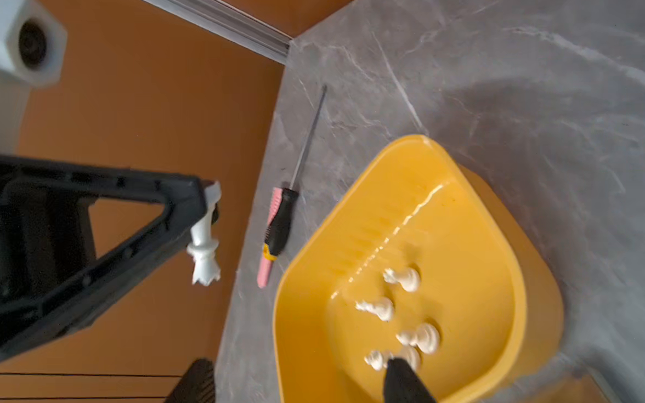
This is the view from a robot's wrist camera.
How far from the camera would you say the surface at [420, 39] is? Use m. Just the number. 0.383
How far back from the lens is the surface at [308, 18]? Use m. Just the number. 0.633
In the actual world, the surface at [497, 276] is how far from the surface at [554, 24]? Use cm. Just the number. 17.5
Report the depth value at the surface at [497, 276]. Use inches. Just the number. 10.5
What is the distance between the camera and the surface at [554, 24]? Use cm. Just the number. 27.0
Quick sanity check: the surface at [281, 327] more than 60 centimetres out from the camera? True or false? False
